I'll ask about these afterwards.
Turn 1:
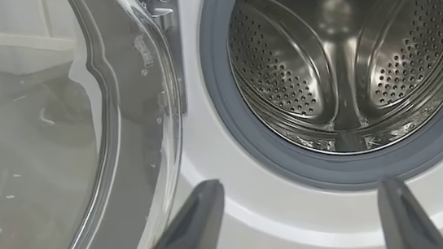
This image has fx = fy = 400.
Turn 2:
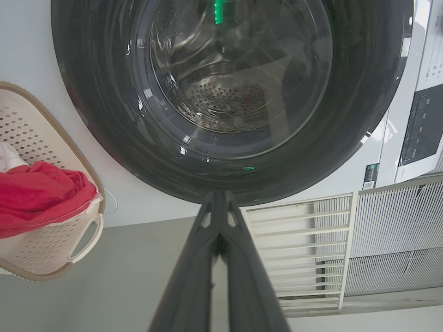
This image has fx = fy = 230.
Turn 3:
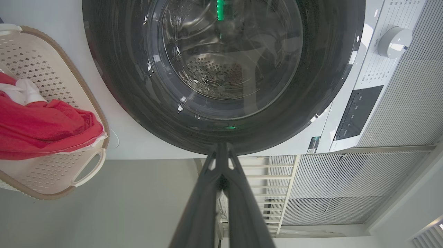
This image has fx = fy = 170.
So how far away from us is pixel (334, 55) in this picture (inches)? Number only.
12
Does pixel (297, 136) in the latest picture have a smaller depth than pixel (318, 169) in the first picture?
Yes
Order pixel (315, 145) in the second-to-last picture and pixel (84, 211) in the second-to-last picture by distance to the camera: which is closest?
pixel (315, 145) in the second-to-last picture
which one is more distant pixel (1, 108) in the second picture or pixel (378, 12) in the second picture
pixel (1, 108) in the second picture
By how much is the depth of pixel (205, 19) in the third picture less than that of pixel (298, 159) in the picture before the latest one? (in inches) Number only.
3
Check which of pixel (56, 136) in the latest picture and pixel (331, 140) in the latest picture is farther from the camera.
pixel (331, 140) in the latest picture
